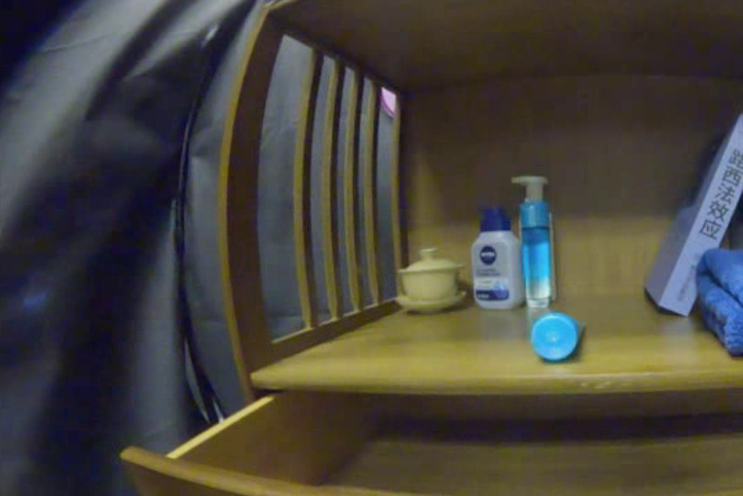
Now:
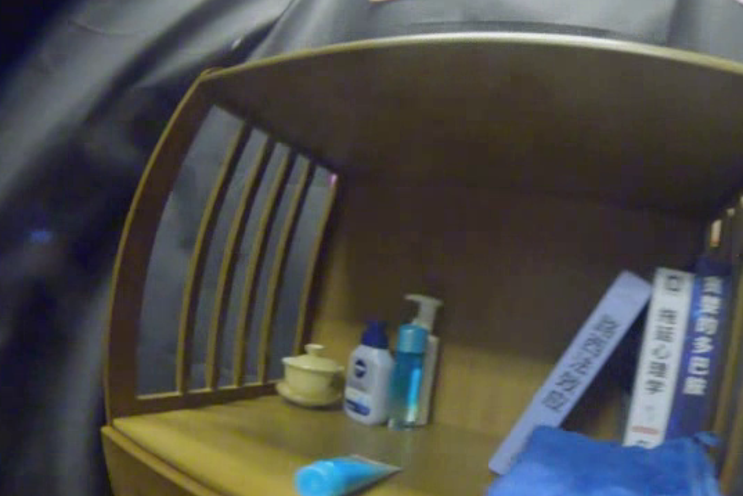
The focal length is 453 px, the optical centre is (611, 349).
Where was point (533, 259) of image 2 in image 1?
[621, 131]
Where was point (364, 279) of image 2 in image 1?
[448, 184]
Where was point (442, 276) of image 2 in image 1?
[531, 163]
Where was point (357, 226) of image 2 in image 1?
[429, 135]
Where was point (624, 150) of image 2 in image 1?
[709, 22]
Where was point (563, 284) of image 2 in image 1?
[656, 148]
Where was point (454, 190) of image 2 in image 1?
[523, 84]
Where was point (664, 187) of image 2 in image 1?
[736, 52]
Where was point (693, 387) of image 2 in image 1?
out of view
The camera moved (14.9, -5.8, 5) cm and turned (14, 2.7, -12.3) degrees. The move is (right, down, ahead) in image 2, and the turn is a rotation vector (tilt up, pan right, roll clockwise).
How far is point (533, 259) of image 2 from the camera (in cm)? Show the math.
In image 1: (621, 131)
Lens distortion: too large to triangulate
Depth by eye ≈ 58.6 cm
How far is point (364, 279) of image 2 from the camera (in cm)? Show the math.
In image 1: (448, 184)
Lens distortion: too large to triangulate
Depth by eye ≈ 57.7 cm
